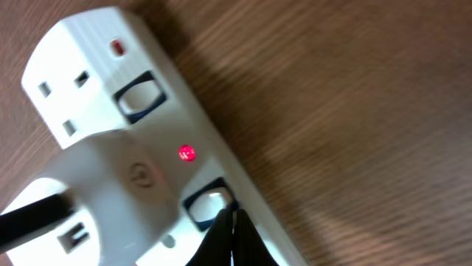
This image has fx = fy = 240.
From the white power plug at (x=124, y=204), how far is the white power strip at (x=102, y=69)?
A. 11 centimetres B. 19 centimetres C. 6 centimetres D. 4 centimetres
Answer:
C
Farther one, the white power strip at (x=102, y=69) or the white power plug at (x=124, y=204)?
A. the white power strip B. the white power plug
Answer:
A
